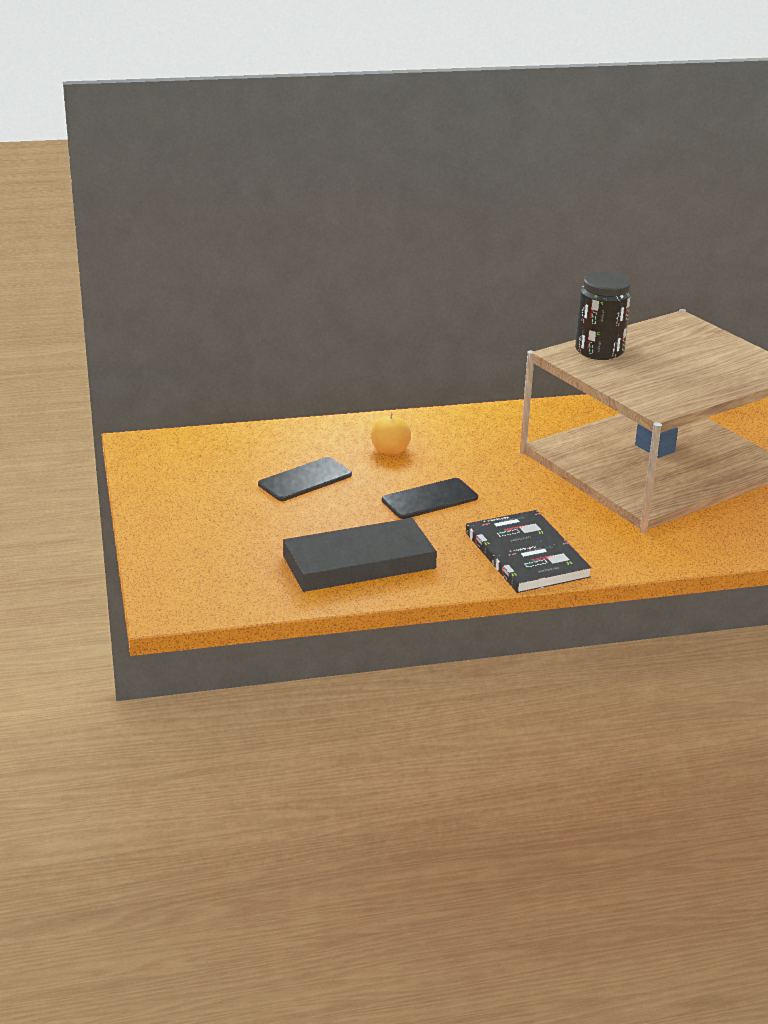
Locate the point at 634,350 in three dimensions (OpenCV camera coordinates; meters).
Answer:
(0.408, -0.263, 2.414)

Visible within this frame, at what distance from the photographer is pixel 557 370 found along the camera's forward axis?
235.4 cm

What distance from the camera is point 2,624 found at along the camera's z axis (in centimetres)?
332.0

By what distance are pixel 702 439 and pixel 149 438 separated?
0.94m

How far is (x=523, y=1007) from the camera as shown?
242.9cm

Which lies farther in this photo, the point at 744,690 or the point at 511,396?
the point at 744,690

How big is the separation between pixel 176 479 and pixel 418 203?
70.7 centimetres

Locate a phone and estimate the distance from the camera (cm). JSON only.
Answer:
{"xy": [429, 498], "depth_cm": 233.8}

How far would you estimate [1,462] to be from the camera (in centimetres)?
395.7

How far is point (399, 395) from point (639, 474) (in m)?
0.63

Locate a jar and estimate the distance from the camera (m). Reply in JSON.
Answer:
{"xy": [603, 315], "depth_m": 2.333}

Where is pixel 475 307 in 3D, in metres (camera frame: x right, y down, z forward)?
(0.174, -0.388, 2.814)

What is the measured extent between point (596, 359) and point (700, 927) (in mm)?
1016

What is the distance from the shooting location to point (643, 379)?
7.612 feet

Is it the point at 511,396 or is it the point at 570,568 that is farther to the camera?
the point at 511,396

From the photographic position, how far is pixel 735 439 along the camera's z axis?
2.52 m

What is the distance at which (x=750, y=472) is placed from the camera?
7.935 ft

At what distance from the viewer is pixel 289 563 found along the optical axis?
2.17 meters

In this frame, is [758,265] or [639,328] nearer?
[639,328]
